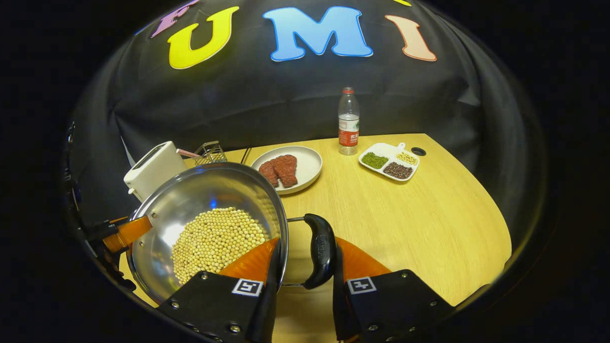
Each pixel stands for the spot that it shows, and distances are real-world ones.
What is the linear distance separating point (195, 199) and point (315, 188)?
0.273 meters

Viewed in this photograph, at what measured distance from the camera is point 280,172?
1.402 ft

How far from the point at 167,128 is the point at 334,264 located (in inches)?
32.52

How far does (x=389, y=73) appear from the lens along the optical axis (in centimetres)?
41.3

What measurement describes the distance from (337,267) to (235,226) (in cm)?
16.4

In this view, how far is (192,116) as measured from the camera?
19.83 inches

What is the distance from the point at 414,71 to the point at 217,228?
771 millimetres

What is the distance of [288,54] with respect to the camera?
15.55 inches

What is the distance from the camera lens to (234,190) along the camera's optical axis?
0.719ft

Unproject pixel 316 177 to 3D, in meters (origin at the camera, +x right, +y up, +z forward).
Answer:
(0.029, -0.016, 0.397)

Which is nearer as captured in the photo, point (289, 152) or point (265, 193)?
point (265, 193)

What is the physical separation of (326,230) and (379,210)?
0.237m

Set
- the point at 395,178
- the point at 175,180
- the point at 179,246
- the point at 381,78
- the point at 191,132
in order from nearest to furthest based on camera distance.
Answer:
the point at 179,246 → the point at 175,180 → the point at 395,178 → the point at 381,78 → the point at 191,132

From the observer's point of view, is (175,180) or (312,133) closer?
(175,180)

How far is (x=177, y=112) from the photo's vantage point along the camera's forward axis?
0.479m

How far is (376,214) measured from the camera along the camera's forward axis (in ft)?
0.982

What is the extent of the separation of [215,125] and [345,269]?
0.655 meters

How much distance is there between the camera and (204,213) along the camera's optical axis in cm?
22.0

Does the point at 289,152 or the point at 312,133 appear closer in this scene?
the point at 289,152

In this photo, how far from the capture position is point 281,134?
23.32 inches

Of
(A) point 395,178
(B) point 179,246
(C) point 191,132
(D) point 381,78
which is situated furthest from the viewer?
(C) point 191,132

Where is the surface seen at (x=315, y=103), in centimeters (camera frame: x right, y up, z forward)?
(3.6, 26.8, 51.6)

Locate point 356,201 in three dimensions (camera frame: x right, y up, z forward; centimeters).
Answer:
(11.3, -7.6, 33.9)
